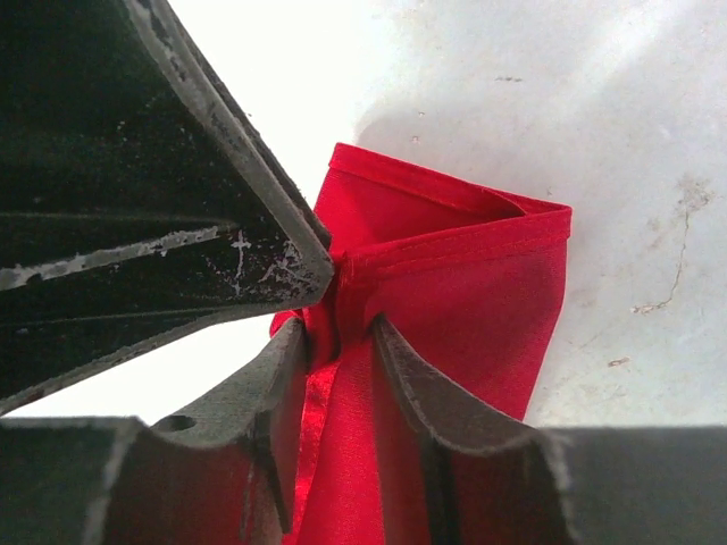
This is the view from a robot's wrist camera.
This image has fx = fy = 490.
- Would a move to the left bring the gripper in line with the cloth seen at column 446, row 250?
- no
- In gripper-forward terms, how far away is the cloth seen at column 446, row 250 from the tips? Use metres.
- Approx. 0.007 metres.
